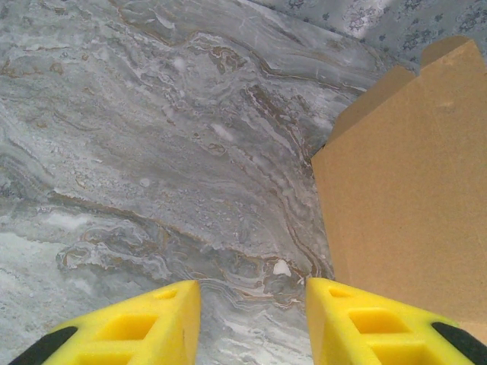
end effector lateral offset to the cardboard located at (399, 169) (centimeters; use signs: + is left) = -13.3
forward TCP travel left to the cardboard located at (399, 169) (centimeters) = 17.7
